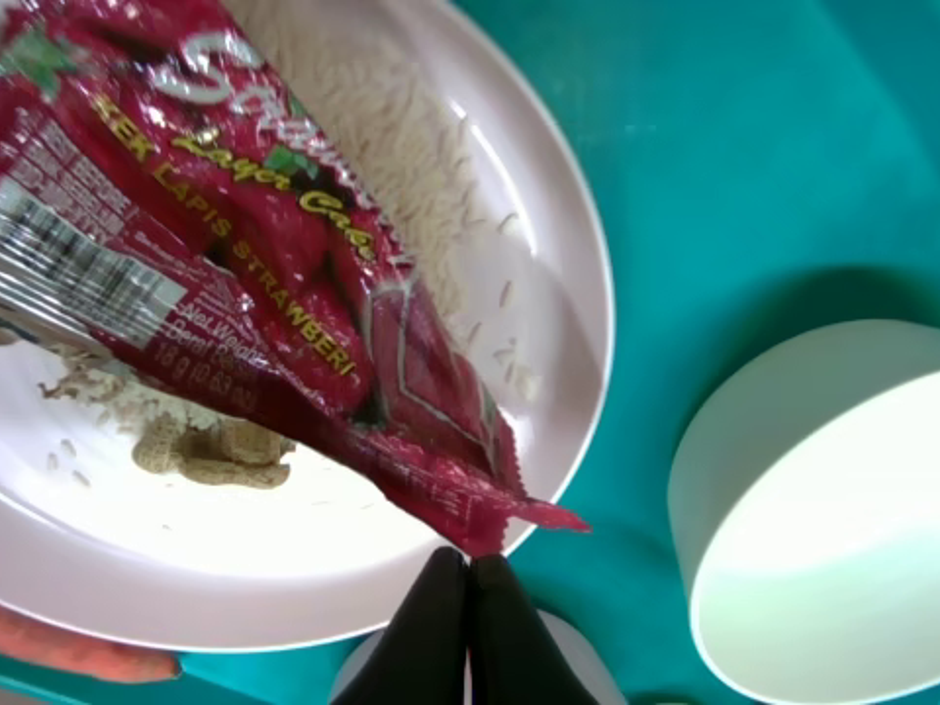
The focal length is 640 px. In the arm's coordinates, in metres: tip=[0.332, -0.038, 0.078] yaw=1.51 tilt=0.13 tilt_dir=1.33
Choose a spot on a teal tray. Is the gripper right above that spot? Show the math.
Teal tray: pixel (831, 183)
Going straight down, the gripper lands at: (447, 475)
Gap right in the picture ≈ 0.103 m
Gap up in the picture ≈ 0.039 m
Picture right, in the arm's axes = (cos(yaw), sin(yaw)) = (cos(1.51), sin(1.51)) = (0.061, 0.998)
Picture up, in the arm's axes = (-sin(yaw), cos(yaw)) = (-0.998, 0.061)
Move = gap right × picture right + gap up × picture up = 0.103 × (0.061, 0.998) + 0.039 × (-0.998, 0.061) = (-0.033, 0.105) m
New position = tip + move = (0.332, -0.038) + (-0.033, 0.105) = (0.299, 0.067) m
Distance to move = √((-0.033)² + 0.105²) = 0.110 m
Lined up (within 0.02 m)? 0.110 ≥ 0.02, so no
